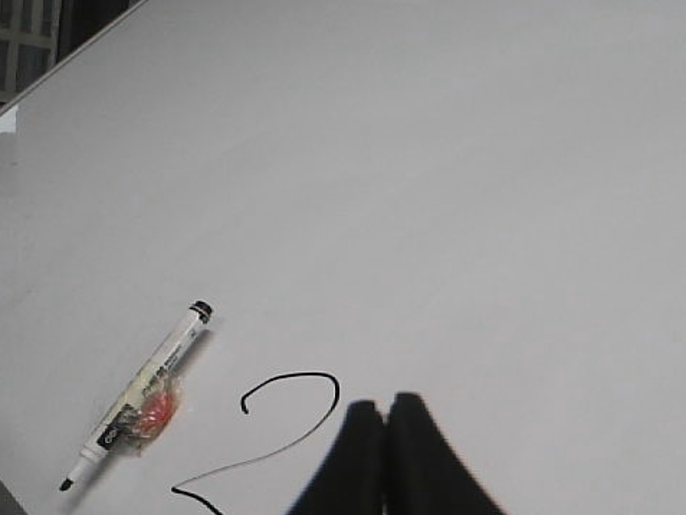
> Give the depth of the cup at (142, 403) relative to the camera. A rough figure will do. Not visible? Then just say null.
null
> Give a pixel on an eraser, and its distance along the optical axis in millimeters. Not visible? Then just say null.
null
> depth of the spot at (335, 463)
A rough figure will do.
Around 91 millimeters
